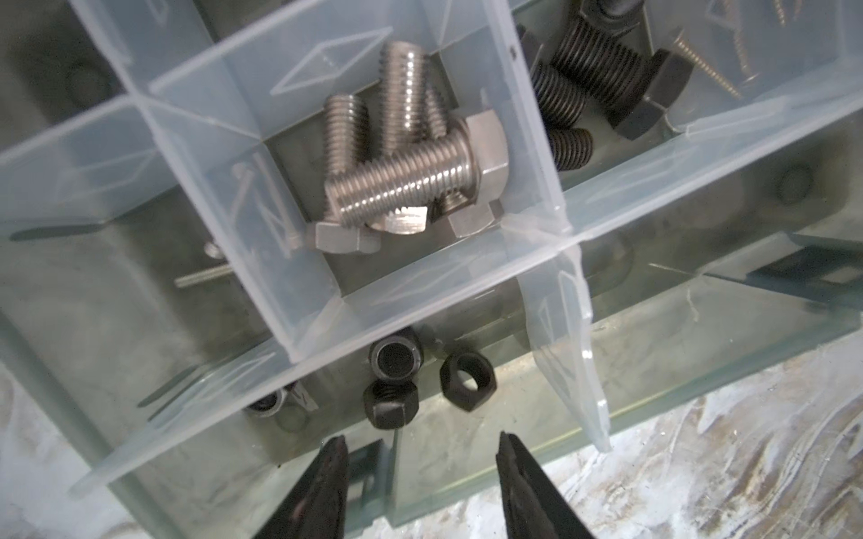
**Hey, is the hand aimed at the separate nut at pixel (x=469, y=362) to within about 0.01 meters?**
No.

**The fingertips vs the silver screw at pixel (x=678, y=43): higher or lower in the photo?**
Lower.

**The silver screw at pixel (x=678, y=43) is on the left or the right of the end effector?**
right

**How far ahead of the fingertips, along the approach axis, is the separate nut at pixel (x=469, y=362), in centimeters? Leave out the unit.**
4.3

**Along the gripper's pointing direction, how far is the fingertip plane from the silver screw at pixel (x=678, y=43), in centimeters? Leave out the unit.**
6.1

